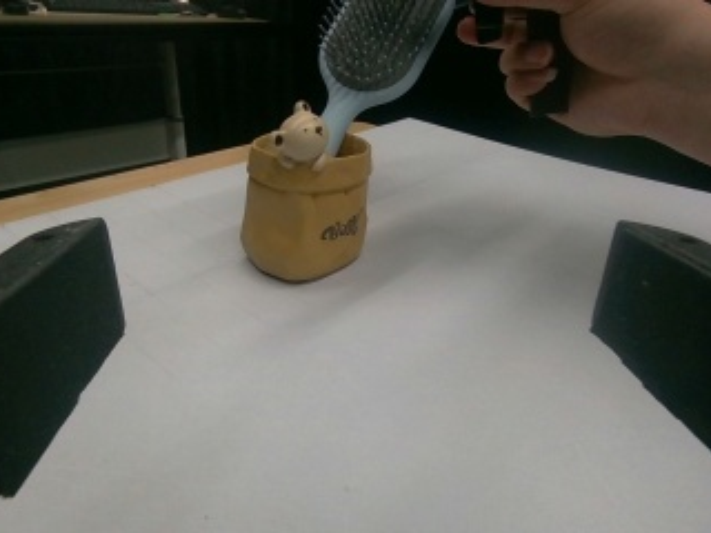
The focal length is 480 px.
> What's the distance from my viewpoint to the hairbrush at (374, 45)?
Looks like 287 millimetres.
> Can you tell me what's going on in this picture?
A light blue hairbrush stands in a tan, sack-shaped holder with a small animal figure on its rim, on a white tabletop, while a hand holds something black nearby.
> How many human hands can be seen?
There is one human hand in view.
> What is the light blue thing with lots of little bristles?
A hairbrush.
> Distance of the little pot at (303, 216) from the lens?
The little pot at (303, 216) sits about 281 millimetres away.
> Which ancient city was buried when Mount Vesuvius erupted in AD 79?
The Roman city of Pompeii was buried by the eruption.
